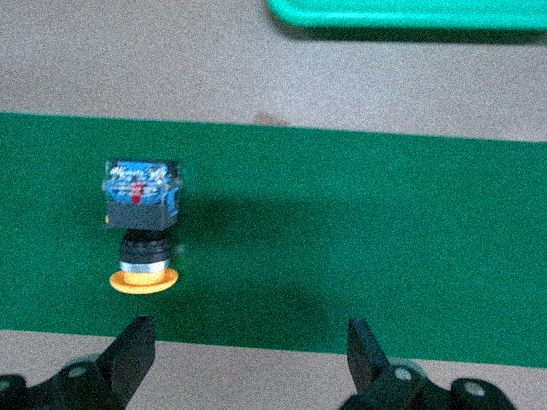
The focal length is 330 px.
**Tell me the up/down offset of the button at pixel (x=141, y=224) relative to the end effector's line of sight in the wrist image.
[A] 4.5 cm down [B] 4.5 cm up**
[B] 4.5 cm up

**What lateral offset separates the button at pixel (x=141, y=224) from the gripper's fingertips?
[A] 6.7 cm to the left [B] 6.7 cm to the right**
[A] 6.7 cm to the left

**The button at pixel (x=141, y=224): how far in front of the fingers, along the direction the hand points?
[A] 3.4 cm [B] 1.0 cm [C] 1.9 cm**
[A] 3.4 cm

